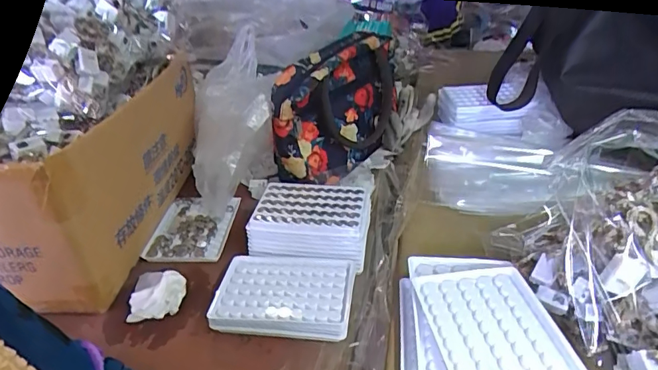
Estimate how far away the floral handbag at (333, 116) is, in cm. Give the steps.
Opposite edges: (332, 42), (332, 184)
True size ≈ 19.4 cm
Size in pixels = 184 − 42 = 142 px
Focal length ≈ 480 px
Depth = focal length × true size / size in pixels = 480 × 19.4 / 142 = 65.6 cm
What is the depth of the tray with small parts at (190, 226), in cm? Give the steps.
Opposite edges: (140, 258), (240, 198)
True size ≈ 14.5 cm
Size in pixels = √((240 − 140)² + (258 − 198)²) = 117 px
Depth = focal length × true size / size in pixels = 480 × 14.5 / 117 = 59.5 cm
